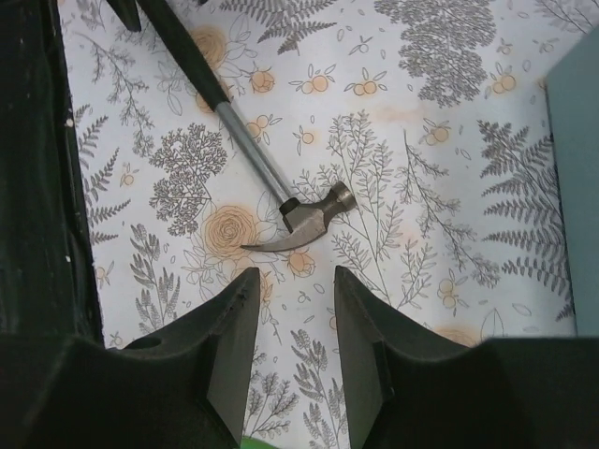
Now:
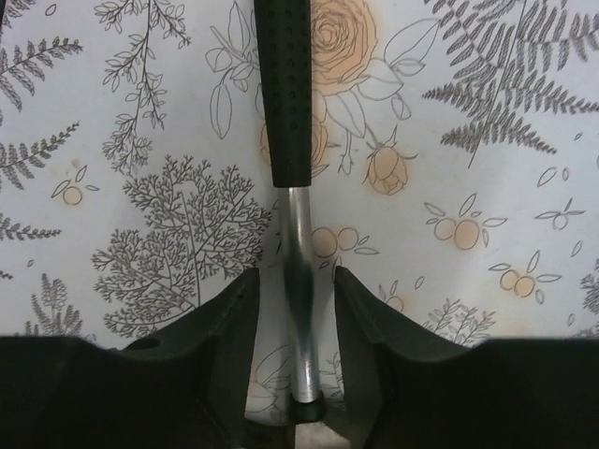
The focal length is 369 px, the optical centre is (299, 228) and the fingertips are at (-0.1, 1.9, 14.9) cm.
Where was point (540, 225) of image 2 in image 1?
[355, 56]
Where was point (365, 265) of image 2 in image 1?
[279, 127]
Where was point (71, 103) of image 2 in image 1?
[112, 141]
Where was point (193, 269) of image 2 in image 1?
[198, 180]
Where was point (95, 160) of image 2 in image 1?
[132, 157]
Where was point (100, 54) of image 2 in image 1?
[116, 115]
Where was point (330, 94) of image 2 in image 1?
[217, 67]
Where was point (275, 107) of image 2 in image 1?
[197, 79]
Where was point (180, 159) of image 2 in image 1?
[167, 135]
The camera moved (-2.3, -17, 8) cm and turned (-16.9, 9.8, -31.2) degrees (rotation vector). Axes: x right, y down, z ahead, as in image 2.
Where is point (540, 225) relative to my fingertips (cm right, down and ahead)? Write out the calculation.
Match in image 1: (355, 56)
Lens distortion: small
Corrected for the turn = (355, 56) rotated by (16.9, -9.8, 31.2) degrees = (423, -37)
Disparity in y = -37 - 225 = -262 px
Pixels from centre = -37 - 228 = -265 px
Depth = (focal length × move down - pixels from centre × move ahead) / disparity = (369 × (-17) - (-265) × 8) / (-262) = (-6273 - (-2120)) / (-262) = -4153 / (-262) = 15.9 cm
Right of the camera = (x - centre x) × depth / focal length = (540 - 299) × 15.9 / 369 = 10.4 cm
Down from the camera = (y - centre y) × depth / focal length = (225 - 228) × 15.9 / 369 = -0.1 cm
Offset = (right, down, depth) - fingertips = (10.4, -0.1, 15.9) - (-0.1, 1.9, 14.9) = (10.5, -2.0, 1.0) cm
Between the fingers? no
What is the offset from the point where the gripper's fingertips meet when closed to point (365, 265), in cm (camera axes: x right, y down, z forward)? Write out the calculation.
Match in image 1: (279, 127)
Lens distortion: small
Corrected for the turn = (279, 127) rotated by (16.9, -9.8, 31.2) degrees = (307, -14)
Disparity in y = -14 - 265 = -279 px
Pixels from centre = -14 - 228 = -242 px
Depth = (focal length × move down - pixels from centre × move ahead) / disparity = (369 × (-17) - (-242) × 8) / (-279) = (-6273 - (-1936)) / (-279) = -4337 / (-279) = 15.5 cm
Right of the camera = (x - centre x) × depth / focal length = (365 - 299) × 15.5 / 369 = 2.8 cm
Down from the camera = (y - centre y) × depth / focal length = (265 - 228) × 15.5 / 369 = 1.6 cm
Offset = (right, down, depth) - fingertips = (2.8, 1.6, 15.5) - (-0.1, 1.9, 14.9) = (2.9, -0.3, 0.6) cm
Between the fingers? maybe
